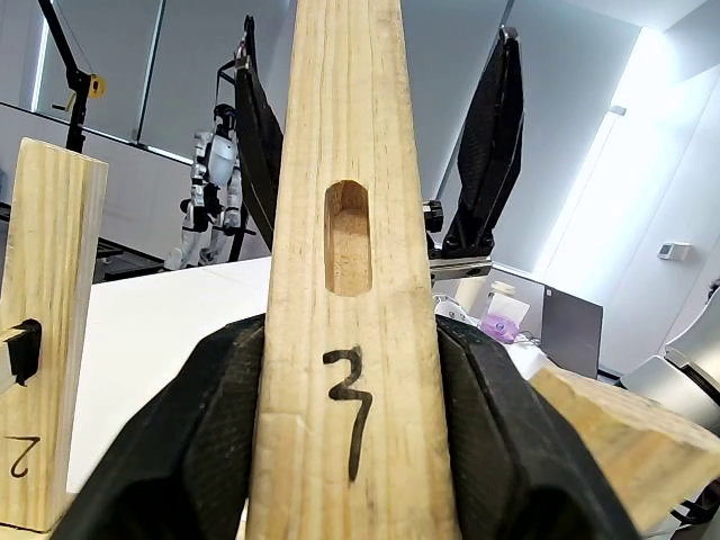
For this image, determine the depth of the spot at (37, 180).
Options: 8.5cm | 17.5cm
17.5cm
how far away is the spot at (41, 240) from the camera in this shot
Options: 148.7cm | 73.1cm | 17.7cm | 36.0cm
17.7cm
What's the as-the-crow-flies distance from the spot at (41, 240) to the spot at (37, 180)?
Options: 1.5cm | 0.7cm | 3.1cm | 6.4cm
3.1cm
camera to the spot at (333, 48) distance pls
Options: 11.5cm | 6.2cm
11.5cm
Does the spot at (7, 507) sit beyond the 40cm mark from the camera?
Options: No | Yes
No
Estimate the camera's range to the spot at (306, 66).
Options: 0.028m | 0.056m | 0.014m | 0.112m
0.112m
